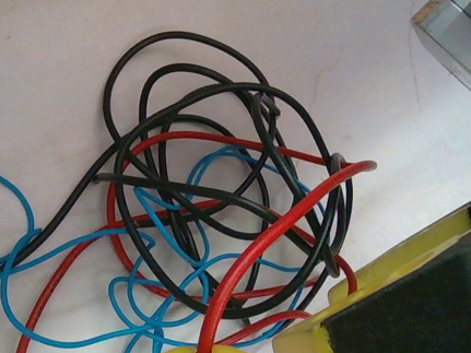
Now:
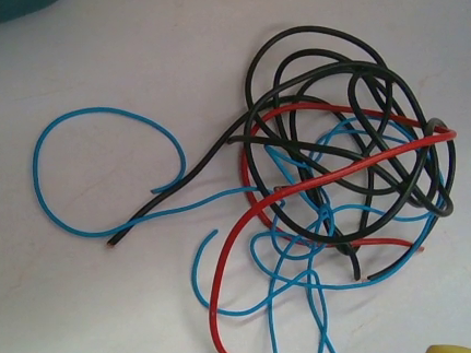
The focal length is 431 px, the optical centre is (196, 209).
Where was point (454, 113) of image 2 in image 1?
[349, 107]
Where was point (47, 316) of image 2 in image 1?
out of view
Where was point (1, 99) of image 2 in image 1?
out of view
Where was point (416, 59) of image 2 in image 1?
[306, 52]
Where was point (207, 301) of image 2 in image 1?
out of view
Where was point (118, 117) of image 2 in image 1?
out of view
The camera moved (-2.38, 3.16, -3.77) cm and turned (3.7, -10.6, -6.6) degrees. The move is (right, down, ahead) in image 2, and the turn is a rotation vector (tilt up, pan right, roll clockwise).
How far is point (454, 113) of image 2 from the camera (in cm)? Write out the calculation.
In image 1: (349, 107)
Lens distortion: small
Corrected for the turn = (349, 107) rotated by (-3.7, 10.6, 6.6) degrees = (454, 152)
Disparity in y = 152 − 113 = 39 px
Pixels from centre = 152 − 209 = -57 px
Depth = (focal length × move down − pixels from centre × move ahead) / disparity = (431 × 3.16 − (-57) × (-3.77)) / 39 = (1361.96 − 214.89) / 39 = 1147.07 / 39 = 29.4 cm
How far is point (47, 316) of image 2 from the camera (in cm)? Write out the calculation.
In image 1: out of view, so can't triangulate
Depth by eye ≈ 16.8 cm
